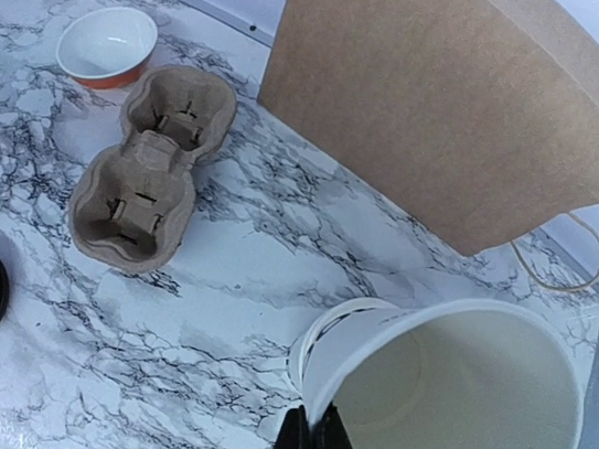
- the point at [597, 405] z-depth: 43.4 cm
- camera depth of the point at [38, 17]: 40.2 cm
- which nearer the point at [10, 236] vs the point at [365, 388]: the point at [365, 388]
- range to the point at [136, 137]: 32.4 cm
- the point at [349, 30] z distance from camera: 28.0 cm
